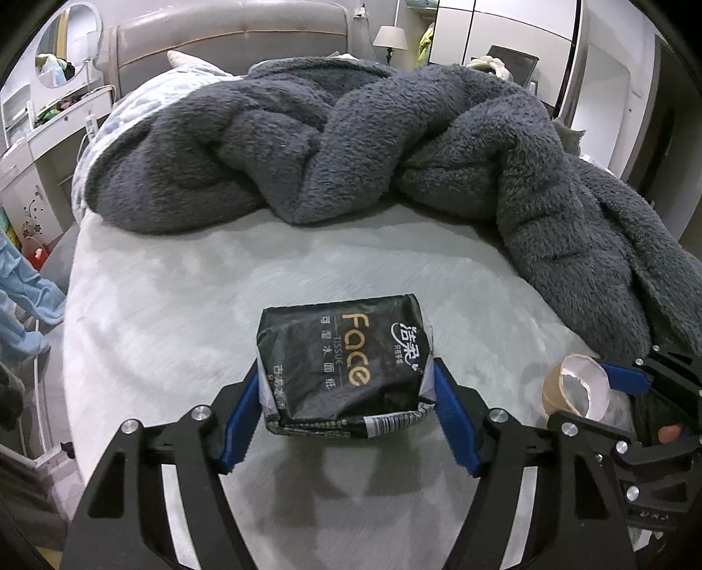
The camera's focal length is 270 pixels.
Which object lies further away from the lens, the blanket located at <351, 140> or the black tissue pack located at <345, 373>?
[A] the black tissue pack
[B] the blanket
[B]
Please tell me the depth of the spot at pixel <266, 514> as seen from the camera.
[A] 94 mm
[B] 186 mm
[A]
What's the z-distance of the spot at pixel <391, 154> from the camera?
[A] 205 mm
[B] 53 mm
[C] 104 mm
[A]
